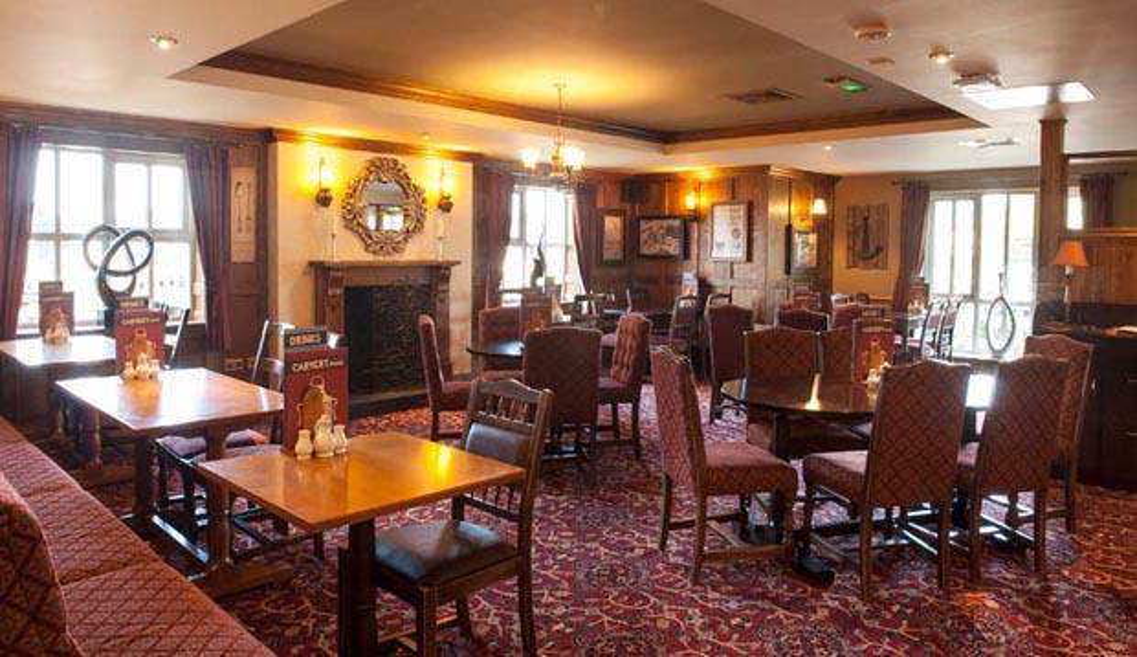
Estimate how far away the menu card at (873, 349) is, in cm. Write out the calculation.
Edges: (865, 318), (865, 380)
Real span ≈ 31.9 cm
Apparent span = 380 − 318 = 62 px
Focal length ≈ 870 px
Distance = focal length × real span / apparent span = 870 × 31.9 / 62 = 447.6 cm
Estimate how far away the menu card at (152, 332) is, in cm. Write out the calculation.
Edges: (122, 308), (122, 370)
Real span ≈ 31.1 cm
Apparent span = 370 − 308 = 62 px
Distance = focal length × real span / apparent span = 870 × 31.1 / 62 = 436.4 cm
